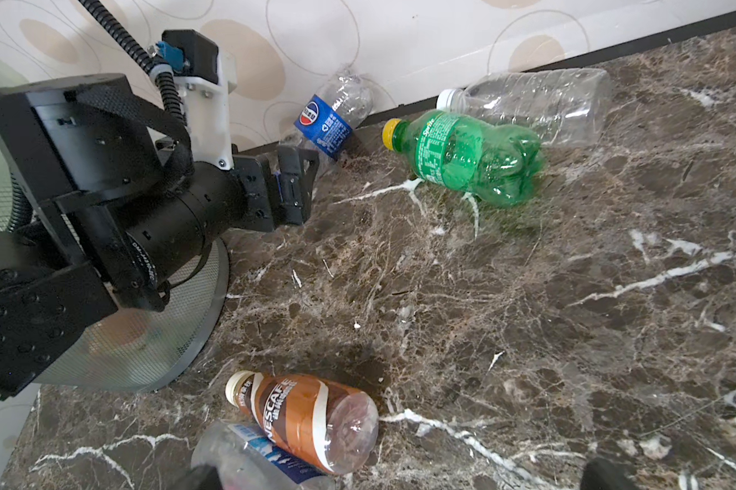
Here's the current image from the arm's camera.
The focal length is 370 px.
- Is the gripper's horizontal pixel coordinate smaller or larger than the brown Nescafe bottle at (x=315, y=416)'s, when x is measured from the right edge of the camera image?
- Smaller.
- If one person said the green bottle at (x=481, y=159) is left of the brown Nescafe bottle at (x=315, y=416) and another said the brown Nescafe bottle at (x=315, y=416) is left of the green bottle at (x=481, y=159), which claim would be right, the first claim or the second claim?
- The second claim.
